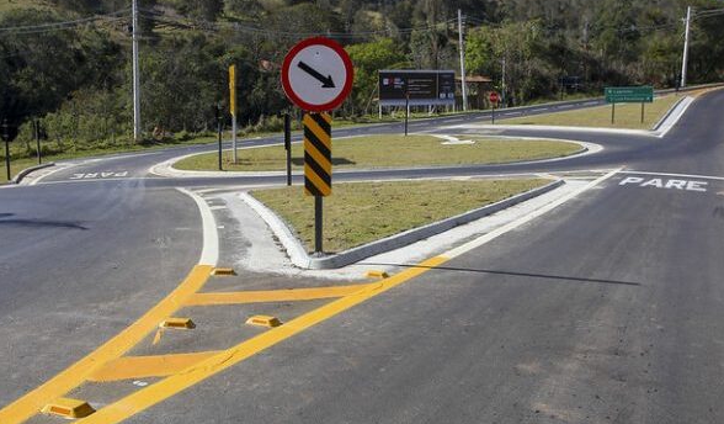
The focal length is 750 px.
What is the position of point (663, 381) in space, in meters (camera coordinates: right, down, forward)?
(1.96, 1.10, 4.98)

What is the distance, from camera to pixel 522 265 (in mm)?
8451

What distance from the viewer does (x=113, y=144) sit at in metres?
40.9

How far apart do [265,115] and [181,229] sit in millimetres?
54130

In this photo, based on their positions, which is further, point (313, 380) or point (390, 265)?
point (390, 265)

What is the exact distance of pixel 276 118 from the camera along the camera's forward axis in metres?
53.3

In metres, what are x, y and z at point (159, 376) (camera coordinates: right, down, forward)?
(-1.32, 1.07, 4.83)

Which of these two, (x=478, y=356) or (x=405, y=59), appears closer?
(x=478, y=356)

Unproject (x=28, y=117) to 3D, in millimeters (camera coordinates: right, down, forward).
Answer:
(-26968, -7618, 59147)

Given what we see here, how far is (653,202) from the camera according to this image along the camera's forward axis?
48.7ft

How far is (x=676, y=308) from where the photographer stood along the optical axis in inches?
269

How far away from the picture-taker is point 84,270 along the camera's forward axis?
8.10 metres

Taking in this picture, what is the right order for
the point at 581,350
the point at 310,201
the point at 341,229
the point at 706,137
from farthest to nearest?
1. the point at 706,137
2. the point at 310,201
3. the point at 341,229
4. the point at 581,350

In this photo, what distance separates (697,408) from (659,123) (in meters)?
41.4

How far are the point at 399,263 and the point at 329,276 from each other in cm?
105

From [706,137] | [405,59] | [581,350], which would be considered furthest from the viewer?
[405,59]

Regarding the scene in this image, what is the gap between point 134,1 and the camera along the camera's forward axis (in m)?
41.4

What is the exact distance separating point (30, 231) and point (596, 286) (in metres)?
8.21

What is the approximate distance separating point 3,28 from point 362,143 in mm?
42662

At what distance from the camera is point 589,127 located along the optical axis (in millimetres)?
43524

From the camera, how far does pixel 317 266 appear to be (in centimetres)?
803

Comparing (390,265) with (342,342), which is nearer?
(342,342)

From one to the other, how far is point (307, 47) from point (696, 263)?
5.25m
